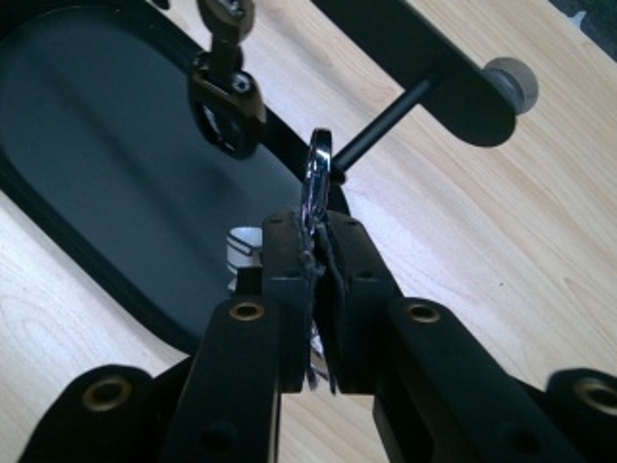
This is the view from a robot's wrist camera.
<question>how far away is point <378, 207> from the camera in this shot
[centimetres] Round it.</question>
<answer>31 centimetres</answer>
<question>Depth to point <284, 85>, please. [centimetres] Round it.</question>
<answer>31 centimetres</answer>
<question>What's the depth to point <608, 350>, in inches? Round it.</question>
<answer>13 inches</answer>
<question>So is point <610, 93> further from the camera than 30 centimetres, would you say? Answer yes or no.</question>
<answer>Yes</answer>
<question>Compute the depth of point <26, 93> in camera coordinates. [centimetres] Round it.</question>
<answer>28 centimetres</answer>
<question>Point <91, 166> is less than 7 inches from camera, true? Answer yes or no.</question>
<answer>No</answer>
